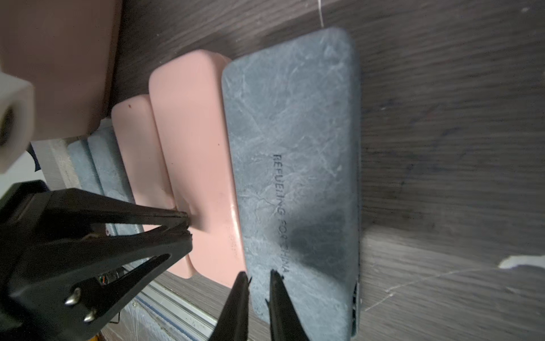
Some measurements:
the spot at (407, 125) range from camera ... 3.6 inches
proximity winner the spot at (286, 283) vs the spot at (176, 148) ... the spot at (286, 283)
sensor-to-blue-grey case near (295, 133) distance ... 3.4 inches
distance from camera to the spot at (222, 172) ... 4.8 inches
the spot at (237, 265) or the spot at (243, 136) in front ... the spot at (243, 136)
